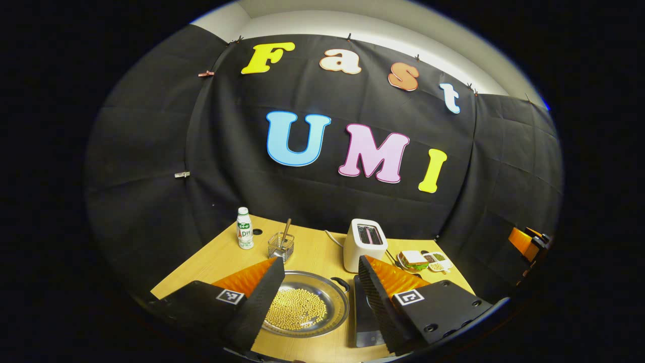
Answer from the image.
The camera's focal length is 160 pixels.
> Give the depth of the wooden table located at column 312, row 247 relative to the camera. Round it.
about 27 inches
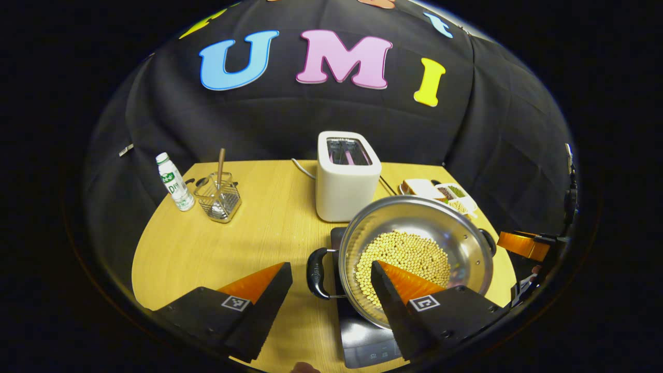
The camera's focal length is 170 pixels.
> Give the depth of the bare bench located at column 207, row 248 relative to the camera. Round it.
about 10 inches
